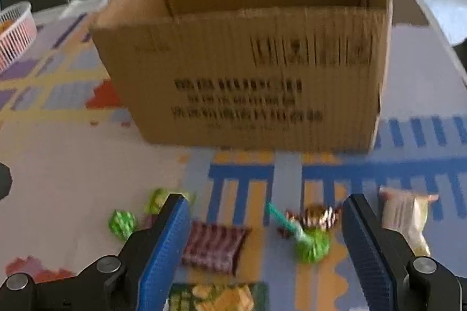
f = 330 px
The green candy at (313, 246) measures 25 mm across.
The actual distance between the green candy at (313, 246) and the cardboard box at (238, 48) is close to 148 mm.
